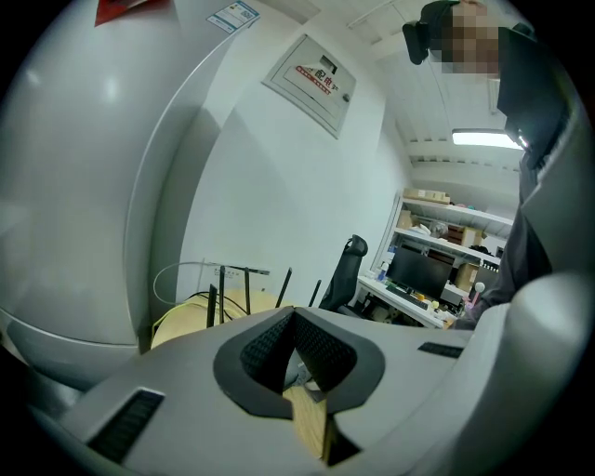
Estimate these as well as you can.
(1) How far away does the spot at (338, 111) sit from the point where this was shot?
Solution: 61 centimetres
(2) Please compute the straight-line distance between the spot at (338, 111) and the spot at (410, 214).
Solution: 159 centimetres
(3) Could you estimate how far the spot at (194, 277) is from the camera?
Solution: 50 centimetres
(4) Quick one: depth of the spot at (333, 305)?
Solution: 106 centimetres
